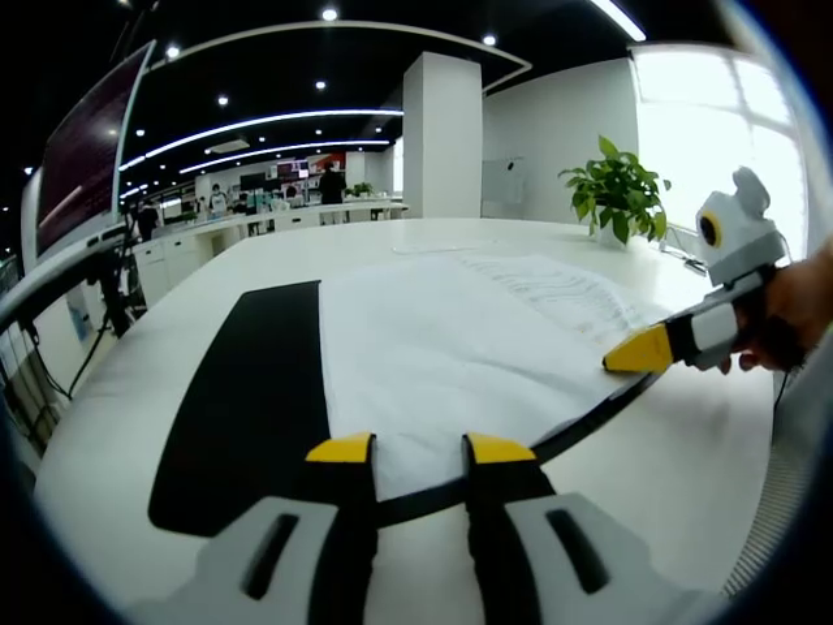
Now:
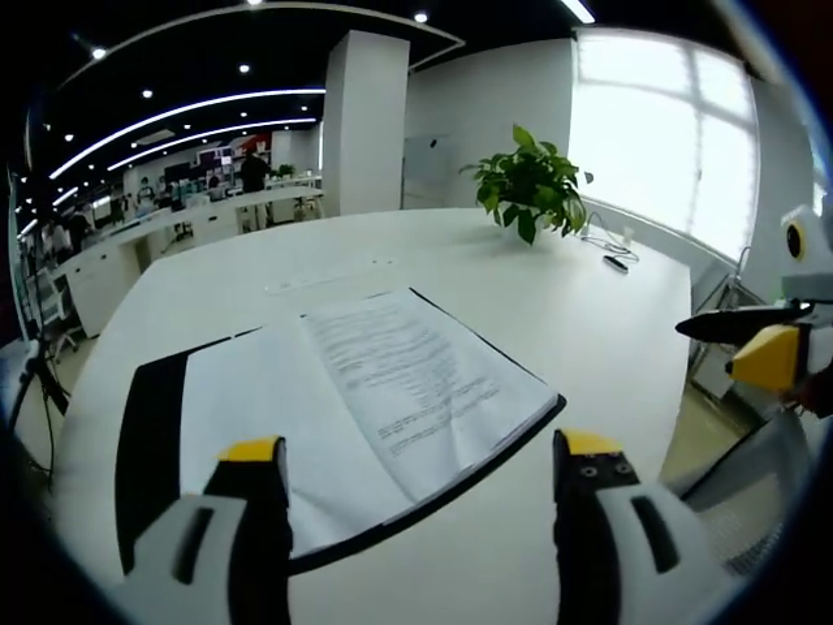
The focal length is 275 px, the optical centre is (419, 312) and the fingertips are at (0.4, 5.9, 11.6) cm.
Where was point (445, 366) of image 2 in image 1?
[605, 295]
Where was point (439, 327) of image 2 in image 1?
[583, 276]
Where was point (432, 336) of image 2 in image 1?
[581, 280]
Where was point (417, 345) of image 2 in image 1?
[573, 283]
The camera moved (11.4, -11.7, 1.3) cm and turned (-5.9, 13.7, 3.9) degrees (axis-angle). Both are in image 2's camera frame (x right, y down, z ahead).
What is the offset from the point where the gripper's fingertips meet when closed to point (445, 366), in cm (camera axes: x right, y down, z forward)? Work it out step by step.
In image 1: (605, 295)
Lens distortion: significant, but it mostly cancels in the depth
With the camera's turn undone = (605, 295) rotated by (5.9, -13.7, -3.9) degrees = (521, 261)
Disparity in y = 261 - 366 = -105 px
Pixels from centre = 261 - 312 = -51 px
Depth = (focal length × move down - pixels from centre × move ahead) / disparity = (275 × (-11.7) - (-51) × 1.3) / (-105) = (-3217.5 - (-66.3)) / (-105) = -3151.2 / (-105) = 30.0 cm
Right of the camera = (x - centre x) × depth / focal length = (445 - 419) × 30.0 / 275 = 2.8 cm
Down from the camera = (y - centre y) × depth / focal length = (366 - 312) × 30.0 / 275 = 5.9 cm
Offset = (right, down, depth) - fingertips = (2.8, 5.9, 30.0) - (0.4, 5.9, 11.6) = (2.4, 0.0, 18.4) cm
Would closing now pinch that exact spot? no
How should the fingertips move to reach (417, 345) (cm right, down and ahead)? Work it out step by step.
In image 1: (573, 283)
Lens distortion: significant, but it mostly cancels in the depth
With the camera's turn undone = (573, 283) rotated by (5.9, -13.7, -3.9) degrees = (494, 250)
Disparity in y = 250 - 345 = -95 px
Pixels from centre = 250 - 312 = -62 px
Depth = (focal length × move down - pixels from centre × move ahead) / disparity = (275 × (-11.7) - (-62) × 1.3) / (-95) = (-3217.5 - (-80.6)) / (-95) = -3136.9 / (-95) = 33.0 cm
Right of the camera = (x - centre x) × depth / focal length = (417 - 419) × 33.0 / 275 = -0.2 cm
Down from the camera = (y - centre y) × depth / focal length = (345 - 312) × 33.0 / 275 = 4.0 cm
Offset = (right, down, depth) - fingertips = (-0.2, 4.0, 33.0) - (0.4, 5.9, 11.6) = (-0.6, -1.9, 21.4) cm
Would closing now pinch that exact spot? no
